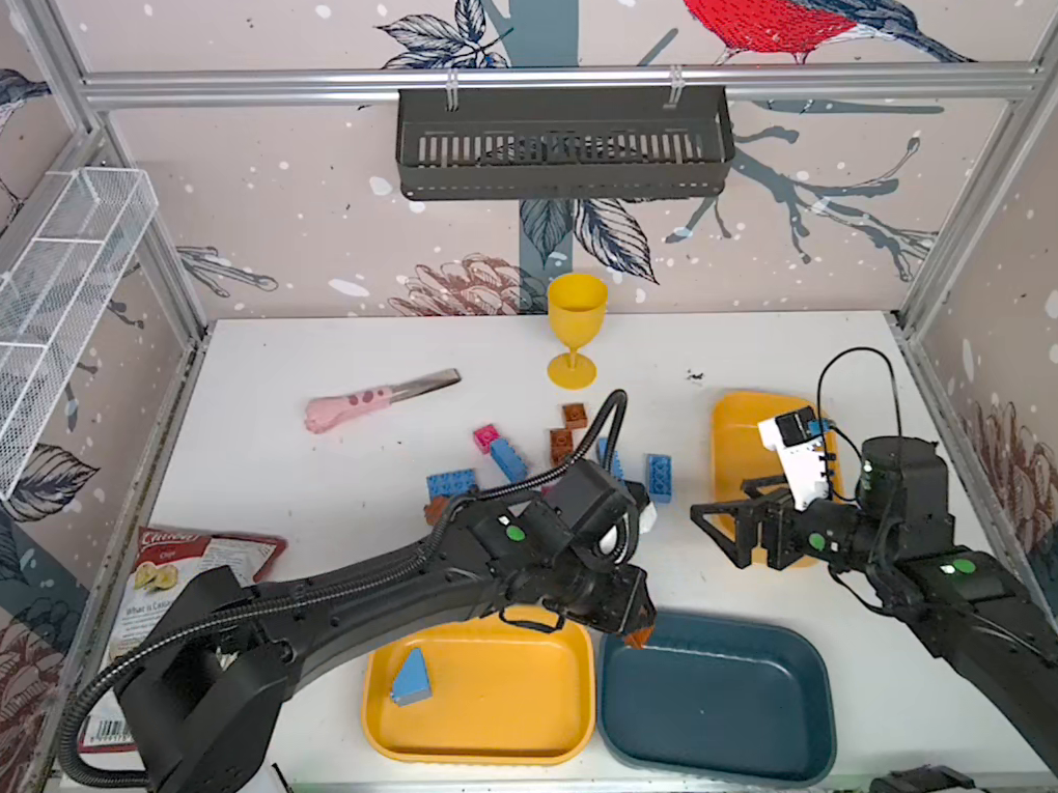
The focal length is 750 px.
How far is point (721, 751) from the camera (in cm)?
80.6
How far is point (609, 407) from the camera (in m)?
0.68
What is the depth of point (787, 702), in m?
0.84
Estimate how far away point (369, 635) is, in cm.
51.1
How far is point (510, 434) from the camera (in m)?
1.10
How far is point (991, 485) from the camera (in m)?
1.09
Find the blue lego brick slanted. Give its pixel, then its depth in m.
(412, 684), 0.844 m
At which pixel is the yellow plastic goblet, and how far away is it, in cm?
(574, 370), 118.1 cm
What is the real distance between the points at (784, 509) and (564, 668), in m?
0.33
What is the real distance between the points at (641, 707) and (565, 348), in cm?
51.5
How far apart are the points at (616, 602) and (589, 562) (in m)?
0.05
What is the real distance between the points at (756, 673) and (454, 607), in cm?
48.0
